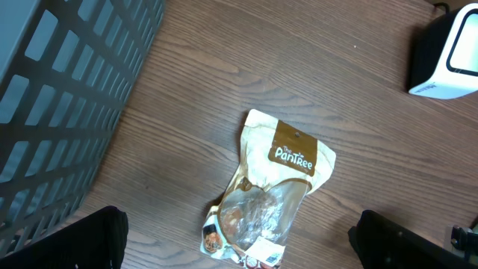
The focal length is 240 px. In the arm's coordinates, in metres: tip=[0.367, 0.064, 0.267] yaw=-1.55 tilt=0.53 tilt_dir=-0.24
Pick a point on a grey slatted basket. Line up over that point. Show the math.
Grey slatted basket: pixel (75, 43)
Where the gripper would land: (212, 166)
Offset right in the picture ≈ -0.100 m
Offset up in the picture ≈ 0.097 m
Picture right, in the arm's axes = (cos(yaw), sin(yaw)) = (cos(-1.55), sin(-1.55)) = (0.021, -1.000)
Picture up, in the arm's axes = (-sin(yaw), cos(yaw)) = (1.000, 0.021)
Move = offset right × picture right + offset up × picture up = -0.100 × (0.021, -1.000) + 0.097 × (1.000, 0.021) = (0.095, 0.102) m
Goal = tip + move = (0.367, 0.064) + (0.095, 0.102) = (0.462, 0.166) m
Length of the move = √(0.095² + 0.102²) = 0.139 m
Lined up before the move (within 0.02 m)? 0.139 ≥ 0.02, so no
